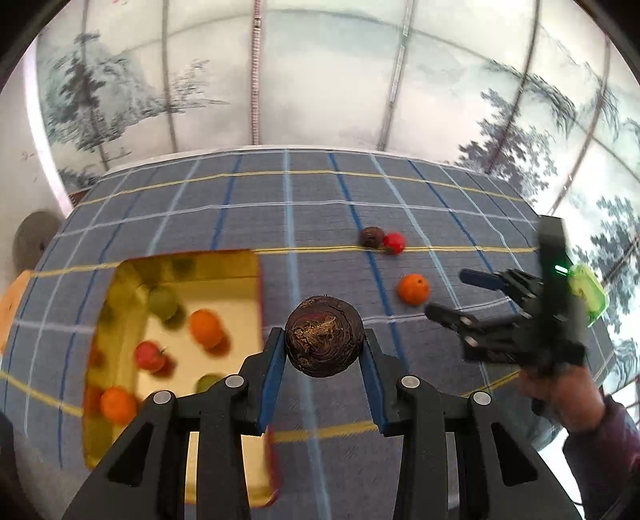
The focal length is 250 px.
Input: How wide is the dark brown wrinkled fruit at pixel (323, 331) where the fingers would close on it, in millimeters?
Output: about 36 mm
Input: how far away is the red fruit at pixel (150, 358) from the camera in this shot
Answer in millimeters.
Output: about 180 mm
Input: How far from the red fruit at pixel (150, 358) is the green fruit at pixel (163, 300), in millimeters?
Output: about 65 mm
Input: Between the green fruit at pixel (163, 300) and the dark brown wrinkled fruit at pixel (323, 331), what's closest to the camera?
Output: the dark brown wrinkled fruit
